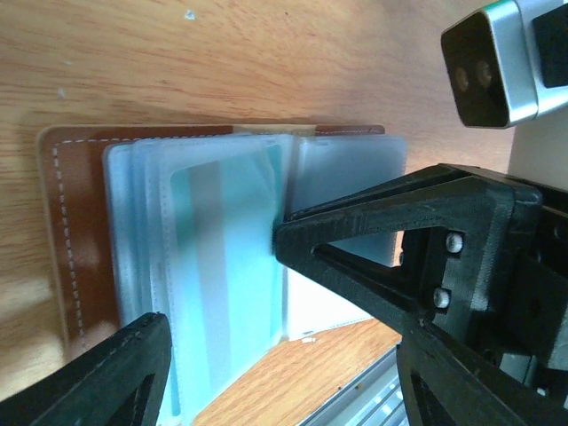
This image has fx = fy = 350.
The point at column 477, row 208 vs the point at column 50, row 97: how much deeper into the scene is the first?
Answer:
About 25 millimeters
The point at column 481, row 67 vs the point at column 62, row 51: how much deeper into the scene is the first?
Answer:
About 42 millimeters
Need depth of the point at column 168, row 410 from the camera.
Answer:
About 113 millimeters
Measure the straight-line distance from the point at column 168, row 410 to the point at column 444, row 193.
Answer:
About 116 millimeters
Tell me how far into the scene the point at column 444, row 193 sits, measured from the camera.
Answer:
About 116 millimeters
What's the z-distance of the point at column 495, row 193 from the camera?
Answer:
About 107 millimeters
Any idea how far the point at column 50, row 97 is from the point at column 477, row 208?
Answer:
About 123 millimeters
